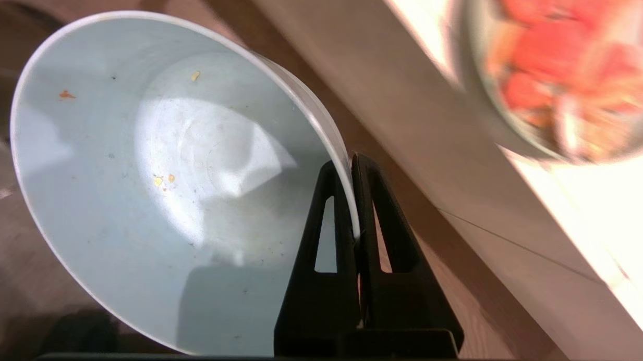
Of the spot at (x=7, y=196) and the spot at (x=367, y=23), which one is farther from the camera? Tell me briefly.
The spot at (x=7, y=196) is the more distant one.
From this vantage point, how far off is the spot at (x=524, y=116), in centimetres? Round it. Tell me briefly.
Close to 23cm.
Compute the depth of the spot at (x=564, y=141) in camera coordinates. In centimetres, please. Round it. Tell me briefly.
Estimated at 23cm.
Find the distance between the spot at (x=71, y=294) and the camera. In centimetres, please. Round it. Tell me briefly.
Roughly 60cm from the viewpoint.
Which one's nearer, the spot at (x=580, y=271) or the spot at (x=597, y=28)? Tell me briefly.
The closer one is the spot at (x=597, y=28).
